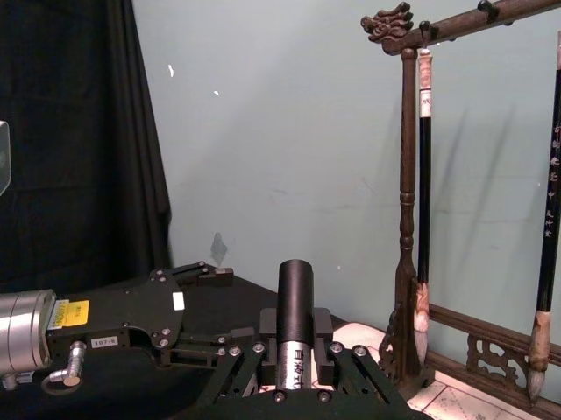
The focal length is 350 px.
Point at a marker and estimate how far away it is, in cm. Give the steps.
Position in the image: (296, 305)
Endpoints: (276, 324), (313, 324)
Size in the image = 313 - 276 = 37 px
True size: about 1.6 cm
Depth = focal length * true size / size in the image = 350 * 1.6 / 37 = 15.1 cm
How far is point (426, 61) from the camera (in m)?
0.25
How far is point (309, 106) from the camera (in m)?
0.51
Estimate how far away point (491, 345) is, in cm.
27.5
